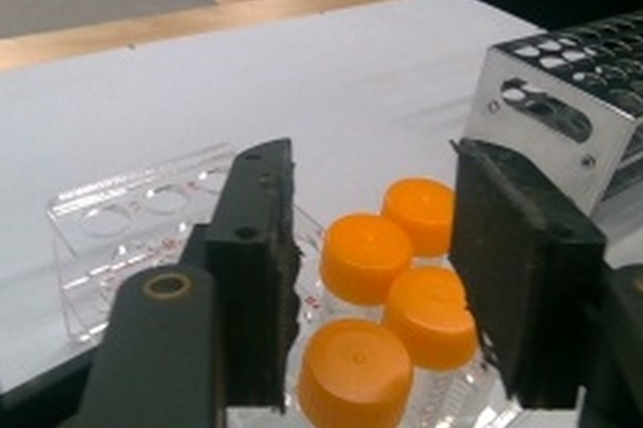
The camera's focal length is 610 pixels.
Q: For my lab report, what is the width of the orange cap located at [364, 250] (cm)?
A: Around 1.9 cm.
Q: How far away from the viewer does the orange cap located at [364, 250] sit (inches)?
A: Around 5.4 in.
